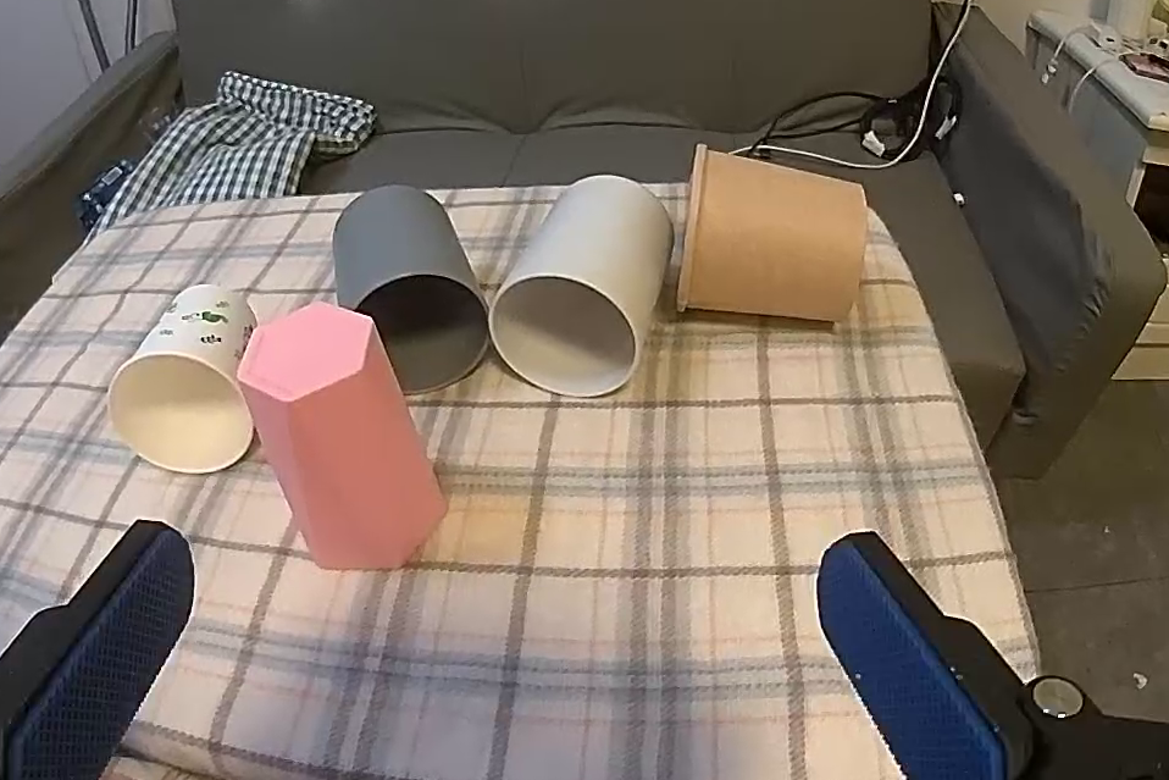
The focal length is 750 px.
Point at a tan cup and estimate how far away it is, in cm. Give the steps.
Pixel: (773, 252)
Endpoints: (766, 317), (783, 167)
Apparent size = √((783 − 766)² + (317 − 167)²) = 151 px
Physical size ≈ 7.5 cm
Distance = focal length × physical size / apparent size = 750 × 7.5 / 151 = 37.3 cm
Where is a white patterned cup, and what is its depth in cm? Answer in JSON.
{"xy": [184, 391], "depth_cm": 33.5}
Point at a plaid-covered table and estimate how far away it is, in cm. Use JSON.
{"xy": [631, 592], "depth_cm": 27.1}
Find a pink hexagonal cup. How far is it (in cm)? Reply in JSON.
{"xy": [343, 447], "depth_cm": 25.3}
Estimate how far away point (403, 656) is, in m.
0.259
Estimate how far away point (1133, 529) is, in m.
0.708
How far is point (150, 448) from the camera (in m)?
0.336
